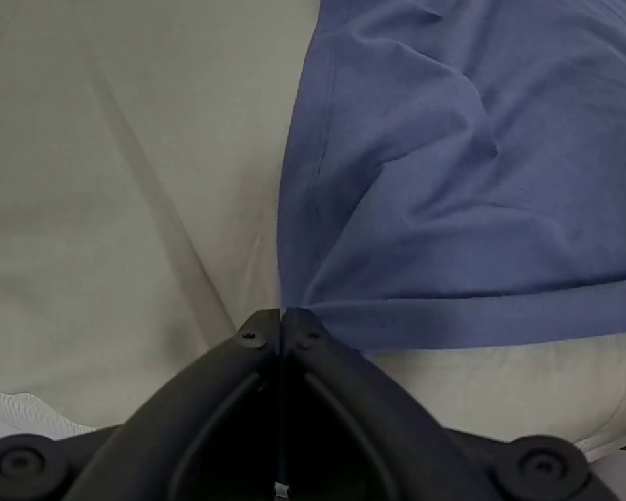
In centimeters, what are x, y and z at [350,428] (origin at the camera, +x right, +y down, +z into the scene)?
(0.8, 3.6, 7.1)

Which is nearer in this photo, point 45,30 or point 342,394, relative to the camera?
point 342,394

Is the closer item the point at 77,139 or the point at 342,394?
the point at 342,394

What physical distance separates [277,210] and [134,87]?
119 millimetres

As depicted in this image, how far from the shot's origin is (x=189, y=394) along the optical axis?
72mm

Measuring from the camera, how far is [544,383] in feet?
0.580

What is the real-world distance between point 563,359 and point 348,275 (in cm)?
13.7

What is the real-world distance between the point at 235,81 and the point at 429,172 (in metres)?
0.120

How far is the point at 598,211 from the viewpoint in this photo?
19.3 centimetres

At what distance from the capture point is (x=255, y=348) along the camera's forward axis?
91mm

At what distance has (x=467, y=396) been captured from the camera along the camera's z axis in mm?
176

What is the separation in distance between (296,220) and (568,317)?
15.7cm

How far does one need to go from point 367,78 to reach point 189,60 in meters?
0.110

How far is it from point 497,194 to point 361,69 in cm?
10.6

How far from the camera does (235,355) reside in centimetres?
8.8

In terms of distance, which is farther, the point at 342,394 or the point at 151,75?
the point at 151,75

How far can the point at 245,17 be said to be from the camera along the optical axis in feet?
0.684

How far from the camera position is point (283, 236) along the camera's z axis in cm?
17.8

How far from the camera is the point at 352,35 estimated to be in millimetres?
203

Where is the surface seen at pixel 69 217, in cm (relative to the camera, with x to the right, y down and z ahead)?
(-13.4, -1.1, 17.8)

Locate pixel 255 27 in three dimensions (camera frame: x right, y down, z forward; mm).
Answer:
(-36, -141, 206)
